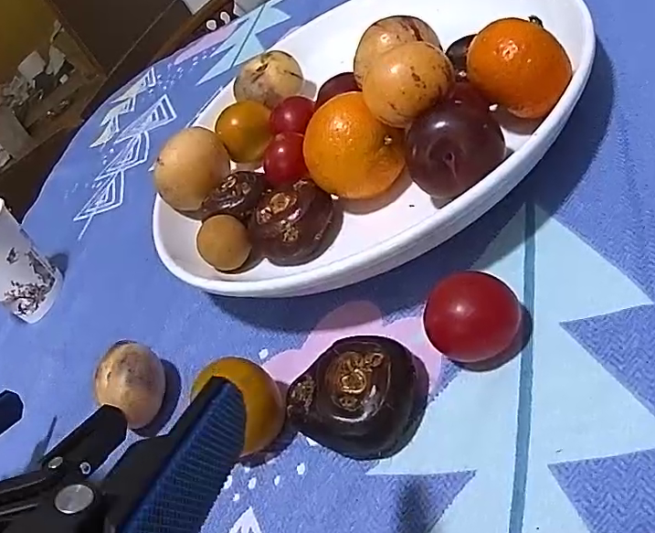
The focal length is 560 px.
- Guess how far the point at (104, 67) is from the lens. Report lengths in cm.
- 118.4cm
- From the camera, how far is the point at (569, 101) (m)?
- 0.190m
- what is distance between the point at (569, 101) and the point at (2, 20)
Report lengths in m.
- 1.522m
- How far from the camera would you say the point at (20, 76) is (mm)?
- 1528mm
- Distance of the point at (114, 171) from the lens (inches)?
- 20.4in
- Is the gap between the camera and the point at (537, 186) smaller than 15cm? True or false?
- false
